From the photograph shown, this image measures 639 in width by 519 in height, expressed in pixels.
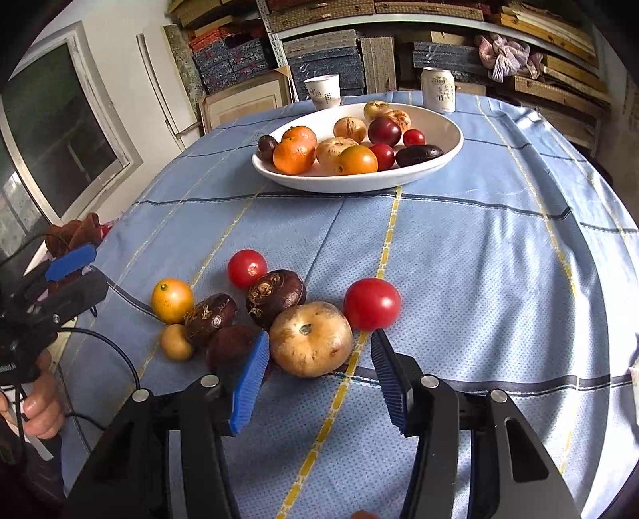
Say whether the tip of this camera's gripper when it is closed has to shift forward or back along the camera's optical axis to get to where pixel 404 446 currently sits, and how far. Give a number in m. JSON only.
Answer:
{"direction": "back", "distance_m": 0.034}

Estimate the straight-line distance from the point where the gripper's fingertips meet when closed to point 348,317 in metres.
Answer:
0.019

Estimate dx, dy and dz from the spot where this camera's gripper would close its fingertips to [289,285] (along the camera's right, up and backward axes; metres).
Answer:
(-0.021, 0.029, -0.023)

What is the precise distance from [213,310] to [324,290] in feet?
0.248

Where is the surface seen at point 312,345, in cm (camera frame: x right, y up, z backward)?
(-0.5, -3.6, -11.8)

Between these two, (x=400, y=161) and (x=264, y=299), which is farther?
(x=400, y=161)

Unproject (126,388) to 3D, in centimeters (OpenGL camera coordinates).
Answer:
(-16.8, -10.0, -14.4)

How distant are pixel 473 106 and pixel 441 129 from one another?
268 mm

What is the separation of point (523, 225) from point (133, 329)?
1.244 ft

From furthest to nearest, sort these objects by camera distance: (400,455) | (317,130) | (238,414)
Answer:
1. (317,130)
2. (400,455)
3. (238,414)

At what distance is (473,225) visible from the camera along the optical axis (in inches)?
6.87

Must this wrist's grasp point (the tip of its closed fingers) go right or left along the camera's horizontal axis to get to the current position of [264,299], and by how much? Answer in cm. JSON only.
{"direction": "left", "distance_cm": 3.6}

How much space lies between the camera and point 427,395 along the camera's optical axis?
0.069 meters

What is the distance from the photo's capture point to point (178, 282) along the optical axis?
0.559 ft

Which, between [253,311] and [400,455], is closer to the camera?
[400,455]

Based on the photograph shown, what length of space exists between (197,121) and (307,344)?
175.4 centimetres

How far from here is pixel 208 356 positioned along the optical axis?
12.5cm

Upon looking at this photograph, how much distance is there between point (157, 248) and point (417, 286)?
11.60 inches

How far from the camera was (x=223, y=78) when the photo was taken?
112.7 cm

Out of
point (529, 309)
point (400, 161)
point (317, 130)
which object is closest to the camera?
point (529, 309)

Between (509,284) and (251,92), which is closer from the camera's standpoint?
(509,284)

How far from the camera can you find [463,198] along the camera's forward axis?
197 mm

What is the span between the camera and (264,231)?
8.75 inches

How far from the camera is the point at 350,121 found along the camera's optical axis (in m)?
0.265

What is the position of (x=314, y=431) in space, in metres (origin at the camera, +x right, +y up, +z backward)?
(-0.004, -0.084, -0.110)

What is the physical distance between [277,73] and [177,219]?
3.990ft

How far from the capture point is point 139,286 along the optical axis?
22.5 centimetres
